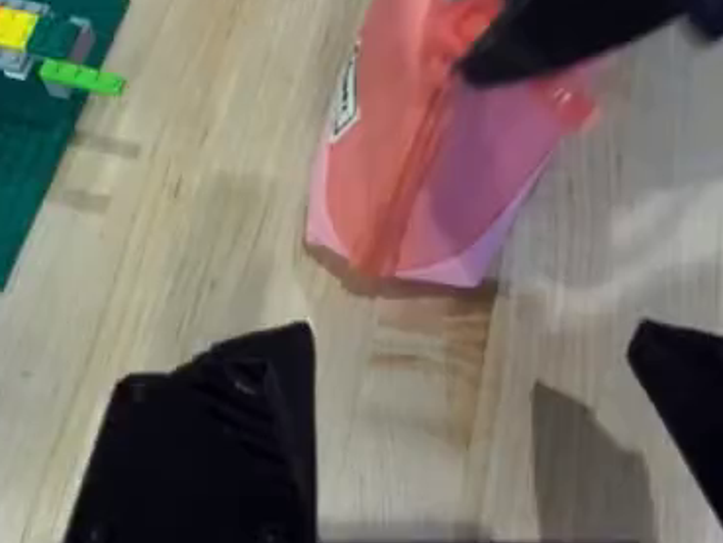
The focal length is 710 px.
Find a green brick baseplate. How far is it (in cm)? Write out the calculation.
Location: (79, 77)
Endpoints: (41, 67), (124, 88)
Span in the image = sqrt((124 - 41)**2 + (88 - 67)**2) = 86 px
Real span ~ 3.4 cm
Depth = focal length * real span / span in the image = 710 * 3.4 / 86 = 28.1 cm
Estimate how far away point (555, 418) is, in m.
0.283
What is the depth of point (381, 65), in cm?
24.0
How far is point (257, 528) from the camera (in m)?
0.126
